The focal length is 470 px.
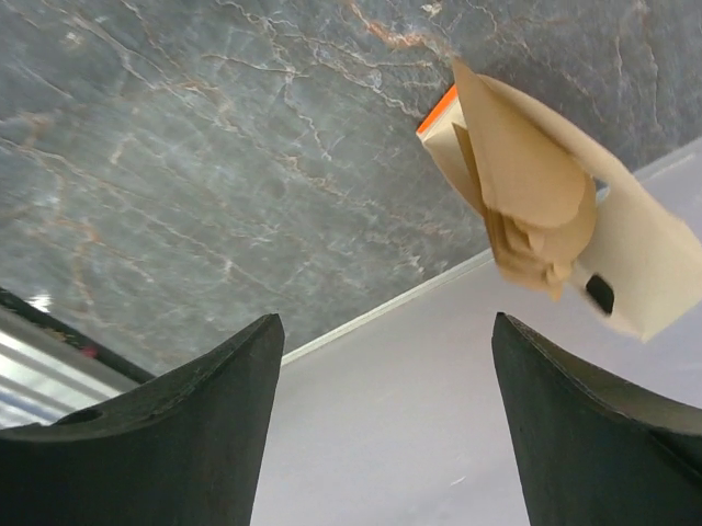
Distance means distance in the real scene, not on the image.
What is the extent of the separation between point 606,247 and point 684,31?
151mm

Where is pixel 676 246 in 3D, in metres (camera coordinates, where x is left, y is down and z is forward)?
(-0.170, -0.009, 0.232)

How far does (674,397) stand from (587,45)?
23.2cm

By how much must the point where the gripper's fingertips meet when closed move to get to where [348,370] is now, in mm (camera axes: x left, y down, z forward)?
(13, 77, 268)

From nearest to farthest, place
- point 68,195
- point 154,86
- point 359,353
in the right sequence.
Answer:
point 154,86 < point 68,195 < point 359,353

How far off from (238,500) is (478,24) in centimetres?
25.7

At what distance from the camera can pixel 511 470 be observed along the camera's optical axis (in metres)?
0.316

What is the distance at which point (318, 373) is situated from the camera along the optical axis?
16.70 inches

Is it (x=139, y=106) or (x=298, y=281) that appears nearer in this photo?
(x=139, y=106)

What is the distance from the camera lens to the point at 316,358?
42.2 centimetres

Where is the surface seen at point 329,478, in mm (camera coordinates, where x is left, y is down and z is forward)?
(17, 175, 386)

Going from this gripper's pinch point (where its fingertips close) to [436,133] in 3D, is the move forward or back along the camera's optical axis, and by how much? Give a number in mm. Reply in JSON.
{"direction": "forward", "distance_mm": 139}

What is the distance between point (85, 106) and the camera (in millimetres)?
258

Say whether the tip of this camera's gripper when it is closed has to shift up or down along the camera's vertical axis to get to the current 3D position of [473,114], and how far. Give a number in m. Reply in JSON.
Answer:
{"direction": "up", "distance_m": 0.101}

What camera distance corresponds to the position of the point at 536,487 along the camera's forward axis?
0.101m

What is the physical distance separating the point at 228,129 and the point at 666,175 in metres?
0.324

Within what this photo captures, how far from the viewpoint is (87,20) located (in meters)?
0.233

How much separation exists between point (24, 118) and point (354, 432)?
12.22 inches

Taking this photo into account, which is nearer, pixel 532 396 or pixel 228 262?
pixel 532 396

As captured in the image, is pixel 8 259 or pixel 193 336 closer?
pixel 8 259

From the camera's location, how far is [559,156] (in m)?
0.249

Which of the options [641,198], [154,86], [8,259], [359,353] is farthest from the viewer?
[359,353]

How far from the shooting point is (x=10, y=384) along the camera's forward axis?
38.2 cm

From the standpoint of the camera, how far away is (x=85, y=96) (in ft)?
0.837

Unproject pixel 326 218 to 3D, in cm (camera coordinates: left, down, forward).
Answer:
(1.6, -3.0, 32.8)

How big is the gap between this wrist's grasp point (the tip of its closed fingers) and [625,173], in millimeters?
169

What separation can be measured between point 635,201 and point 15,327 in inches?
16.09
